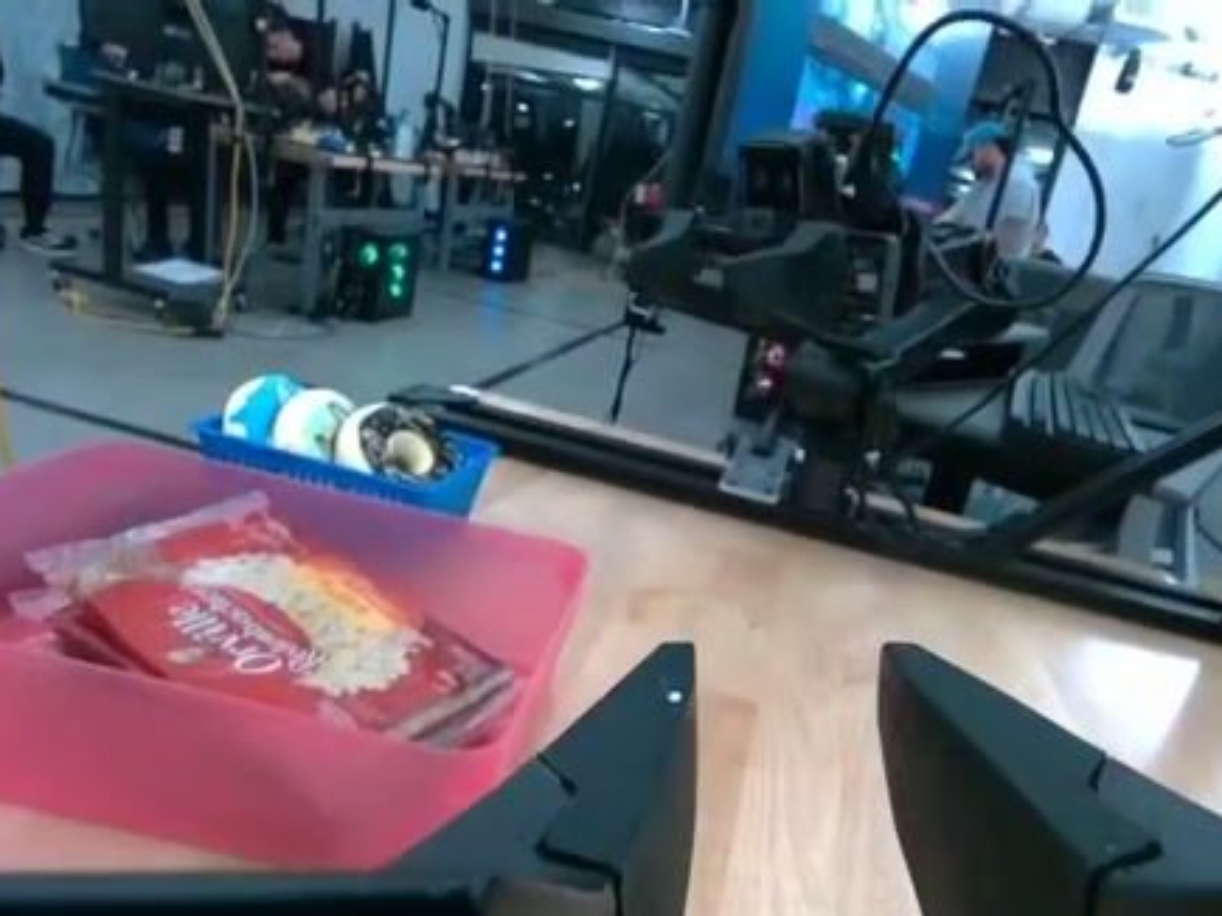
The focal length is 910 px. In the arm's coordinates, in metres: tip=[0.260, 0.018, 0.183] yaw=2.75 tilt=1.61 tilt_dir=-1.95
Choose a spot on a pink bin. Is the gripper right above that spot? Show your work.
Pink bin: at (9, 726)
Spot straight below the gripper: below the picture
Error right in the picture ~ -0.207 m
Error up in the picture ~ 0.159 m
Picture right, in the arm's axes = (cos(yaw), sin(yaw)) = (cos(2.75), sin(2.75)) = (-0.924, 0.382)
Picture up, in the arm's axes = (-sin(yaw), cos(yaw)) = (-0.382, -0.924)
Move = error right * picture right + error up * picture up = -0.207 * (-0.924, 0.382) + 0.159 * (-0.382, -0.924) = (0.131, -0.226) m
New position = tip + move = (0.260, 0.018) + (0.131, -0.226) = (0.391, -0.208) m
Distance to move = sqrt(0.131**2 + (-0.226)**2) = 0.261 m
Lined up (within 0.02 m)? 0.261 >= 0.02, so no
